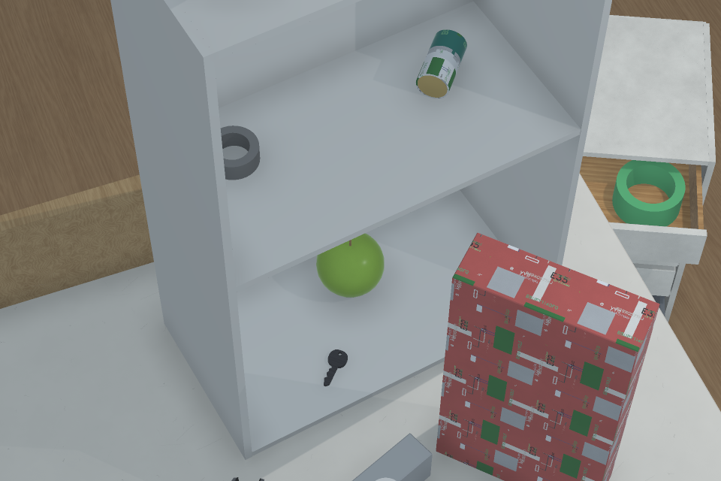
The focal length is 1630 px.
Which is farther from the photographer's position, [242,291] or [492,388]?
[242,291]

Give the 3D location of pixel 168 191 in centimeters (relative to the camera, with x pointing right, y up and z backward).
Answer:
(-17.4, 4.5, -147.2)

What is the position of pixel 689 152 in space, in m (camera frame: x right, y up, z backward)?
(0.508, 0.135, -2.510)

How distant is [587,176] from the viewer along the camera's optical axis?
2.591 m

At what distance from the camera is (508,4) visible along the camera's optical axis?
1.565m

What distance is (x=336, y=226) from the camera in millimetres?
1466

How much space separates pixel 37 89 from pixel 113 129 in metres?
0.186

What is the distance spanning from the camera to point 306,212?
1475 millimetres

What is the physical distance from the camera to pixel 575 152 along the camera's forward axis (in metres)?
1.565

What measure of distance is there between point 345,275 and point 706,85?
1.066 m

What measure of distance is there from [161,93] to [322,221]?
0.211 m

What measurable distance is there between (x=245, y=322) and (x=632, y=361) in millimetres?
514

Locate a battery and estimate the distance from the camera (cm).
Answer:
[441, 64], 153.8 cm

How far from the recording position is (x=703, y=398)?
5.652 ft

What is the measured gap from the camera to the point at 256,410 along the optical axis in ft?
5.580

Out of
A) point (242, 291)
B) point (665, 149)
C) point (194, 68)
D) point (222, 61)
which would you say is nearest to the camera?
point (194, 68)

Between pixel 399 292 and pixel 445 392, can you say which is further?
pixel 399 292

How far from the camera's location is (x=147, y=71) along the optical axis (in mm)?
1353
